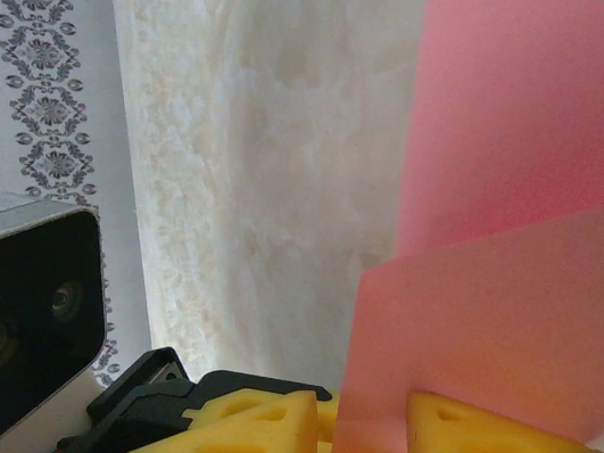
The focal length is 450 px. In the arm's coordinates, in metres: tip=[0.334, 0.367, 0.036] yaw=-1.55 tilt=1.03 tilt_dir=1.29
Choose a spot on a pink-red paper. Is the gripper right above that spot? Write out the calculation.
Pink-red paper: at (569, 92)
Where the gripper would land: (447, 383)
Error right in the picture ≈ 0.029 m
Error up in the picture ≈ 0.061 m
Picture right, in the arm's axes = (cos(yaw), sin(yaw)) = (cos(-1.55), sin(-1.55)) = (0.021, -1.000)
Picture up, in the arm's axes = (-sin(yaw), cos(yaw)) = (1.000, 0.021)
Move = error right * picture right + error up * picture up = 0.029 * (0.021, -1.000) + 0.061 * (1.000, 0.021) = (0.062, -0.028) m
Goal = tip + move = (0.334, 0.367) + (0.062, -0.028) = (0.396, 0.339) m
Length of the move = sqrt(0.062^2 + (-0.028)^2) = 0.068 m
Lined up (within 0.02 m)? 0.068 >= 0.02, so no
